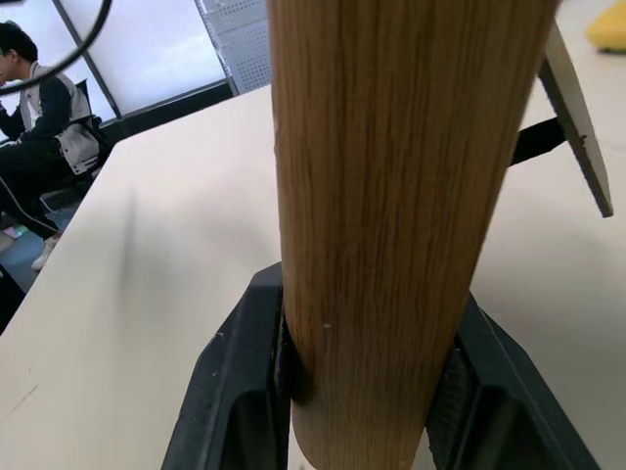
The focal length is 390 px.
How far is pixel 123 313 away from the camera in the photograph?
0.239 m

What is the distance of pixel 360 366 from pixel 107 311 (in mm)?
228

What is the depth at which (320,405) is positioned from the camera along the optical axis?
71 millimetres

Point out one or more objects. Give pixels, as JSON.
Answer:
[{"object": "seated person", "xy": [38, 108]}, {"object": "large bright window", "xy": [147, 48]}]

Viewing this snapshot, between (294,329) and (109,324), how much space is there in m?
0.211

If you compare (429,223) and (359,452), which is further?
(359,452)

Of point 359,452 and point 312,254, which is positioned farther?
point 359,452

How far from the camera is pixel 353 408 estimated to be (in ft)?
0.227

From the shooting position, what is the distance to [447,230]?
53 mm

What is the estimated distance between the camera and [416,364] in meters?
0.063

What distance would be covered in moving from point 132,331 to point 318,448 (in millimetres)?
177

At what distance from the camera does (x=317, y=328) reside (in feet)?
0.199

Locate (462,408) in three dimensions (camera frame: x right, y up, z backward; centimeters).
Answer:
(2.4, -2.7, -6.0)

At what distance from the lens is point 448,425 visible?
0.065 meters

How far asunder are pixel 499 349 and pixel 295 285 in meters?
0.035

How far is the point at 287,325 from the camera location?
0.068 meters

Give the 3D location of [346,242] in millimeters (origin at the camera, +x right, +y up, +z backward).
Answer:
(5, -1, -53)
